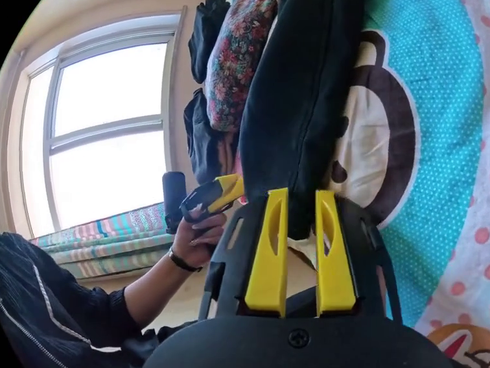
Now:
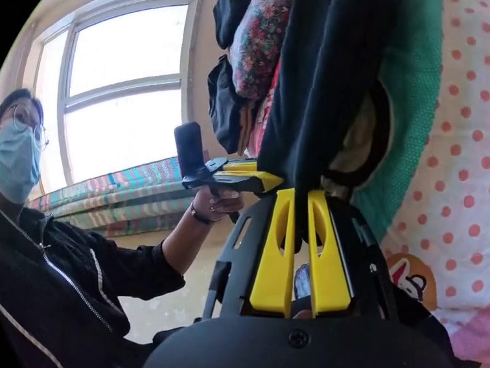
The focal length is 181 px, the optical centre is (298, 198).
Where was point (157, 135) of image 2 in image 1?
[142, 178]
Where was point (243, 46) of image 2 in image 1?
[214, 72]
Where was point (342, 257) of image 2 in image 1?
moved
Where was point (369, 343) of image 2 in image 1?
on the gripper
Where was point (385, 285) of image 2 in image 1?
on the gripper
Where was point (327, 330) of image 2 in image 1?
on the gripper
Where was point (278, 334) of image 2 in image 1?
on the gripper
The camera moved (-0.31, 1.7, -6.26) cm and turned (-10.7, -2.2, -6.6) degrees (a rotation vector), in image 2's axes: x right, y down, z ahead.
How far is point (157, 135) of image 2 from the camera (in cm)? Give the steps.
Match in image 1: (142, 178)
Lens distortion: too large to triangulate
Depth ≈ 104.0 cm
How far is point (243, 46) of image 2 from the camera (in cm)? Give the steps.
Match in image 1: (214, 72)
Lens distortion: too large to triangulate
Depth ≈ 28.5 cm
